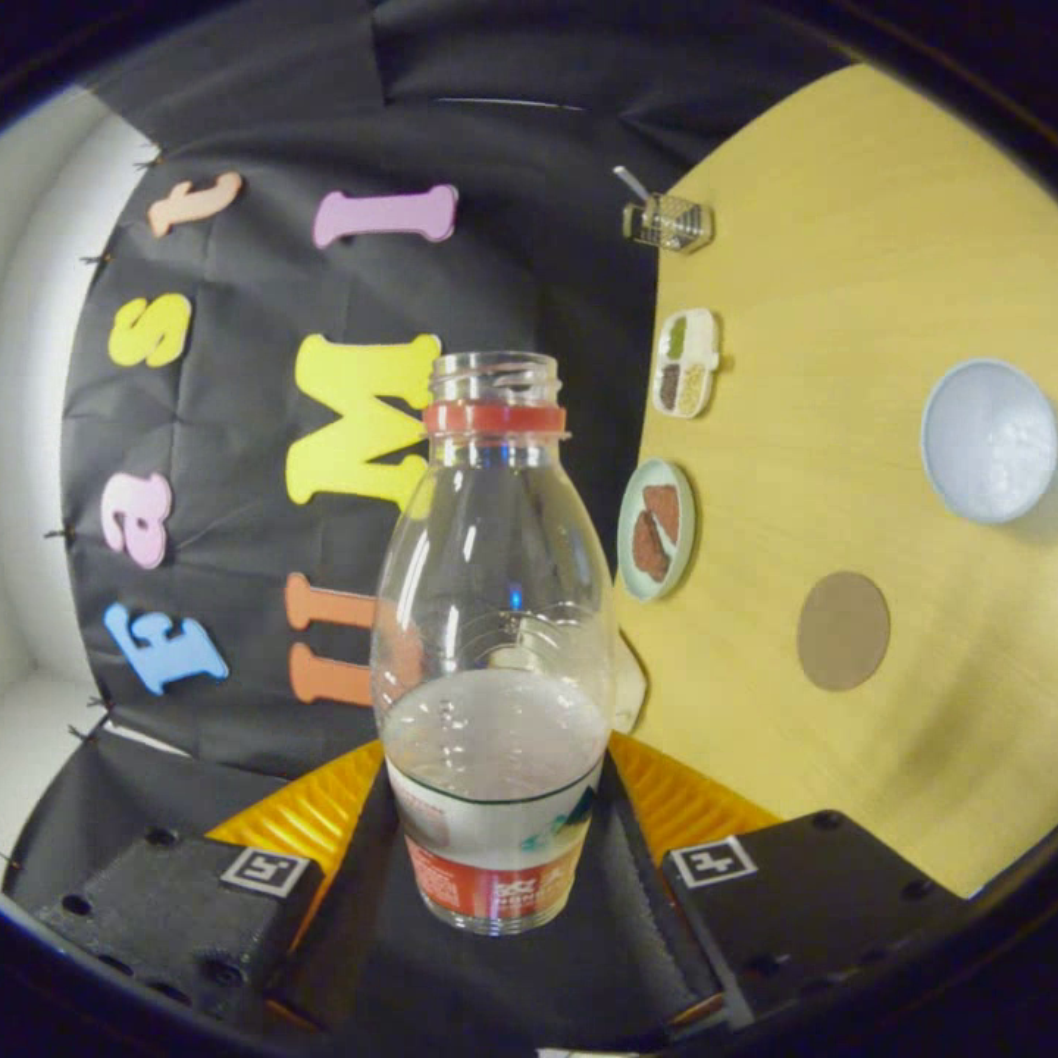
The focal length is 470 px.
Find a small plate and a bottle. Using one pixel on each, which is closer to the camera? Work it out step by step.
Small plate: at (660, 472), depth ≈ 58.7 cm
Bottle: at (491, 629), depth ≈ 9.4 cm
Comparison: 9.4 < 58.7
Closer: bottle
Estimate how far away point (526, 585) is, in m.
0.095
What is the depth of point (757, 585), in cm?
39.0
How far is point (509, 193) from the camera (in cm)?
68.8
